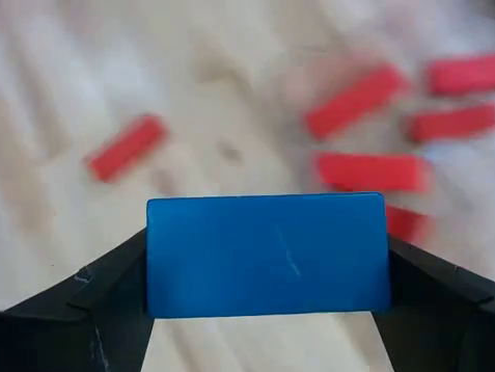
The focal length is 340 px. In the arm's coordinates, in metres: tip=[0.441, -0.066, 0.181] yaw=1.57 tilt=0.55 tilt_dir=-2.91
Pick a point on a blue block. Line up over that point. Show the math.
Blue block: pixel (268, 255)
Where the gripper would land: (267, 241)
Gap right in the image: about 0.002 m
Gap up in the image: about -0.003 m
Image right, in the arm's axes = (cos(yaw), sin(yaw)) = (cos(1.57), sin(1.57)) = (0.001, 1.000)
Image up, in the arm's axes = (-sin(yaw), cos(yaw)) = (-1.000, 0.001)
Move = gap right * image right + gap up * image up = 0.002 * (0.001, 1.000) + (-0.003) * (-1.000, 0.001) = (0.003, 0.002) m
Target = tip + move = (0.441, -0.066) + (0.003, 0.002) = (0.444, -0.064) m
Distance to move = sqrt(0.003^2 + 0.002^2) = 0.004 m
Lined up to begin with (within 0.02 m)? 0.004 < 0.02, so yes
